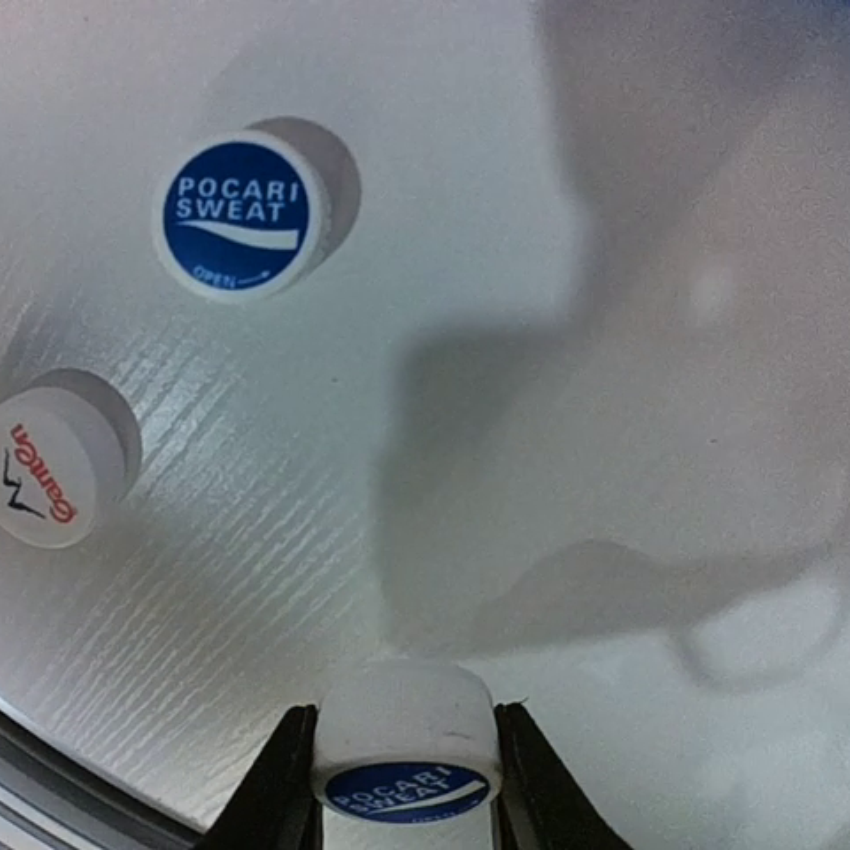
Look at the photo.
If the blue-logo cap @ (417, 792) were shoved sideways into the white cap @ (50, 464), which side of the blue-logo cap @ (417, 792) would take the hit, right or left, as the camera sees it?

Left.

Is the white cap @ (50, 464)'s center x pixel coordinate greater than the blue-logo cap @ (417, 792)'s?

No.

